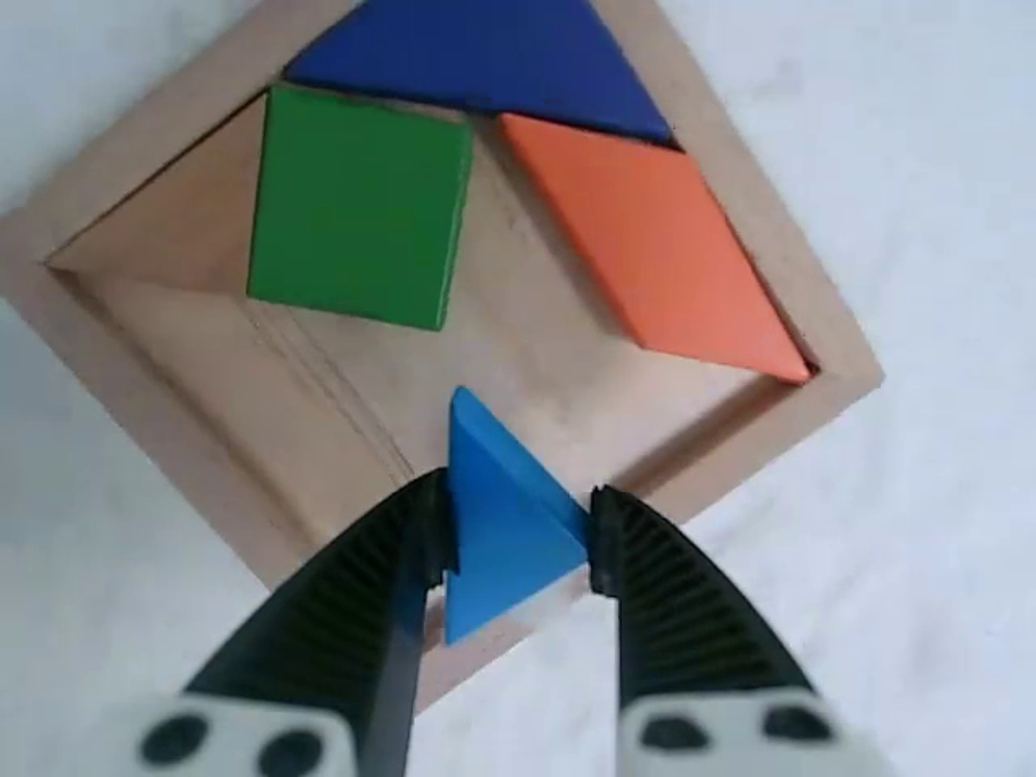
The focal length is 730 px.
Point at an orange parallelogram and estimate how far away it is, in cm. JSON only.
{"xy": [648, 243], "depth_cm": 13.1}
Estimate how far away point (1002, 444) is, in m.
0.151
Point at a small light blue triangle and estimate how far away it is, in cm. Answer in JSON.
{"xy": [494, 510], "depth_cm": 12.2}
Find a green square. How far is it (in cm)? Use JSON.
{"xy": [360, 201], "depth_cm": 12.1}
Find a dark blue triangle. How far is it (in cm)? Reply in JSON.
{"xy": [488, 55], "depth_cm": 12.0}
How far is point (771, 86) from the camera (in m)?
0.124
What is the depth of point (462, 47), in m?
0.119
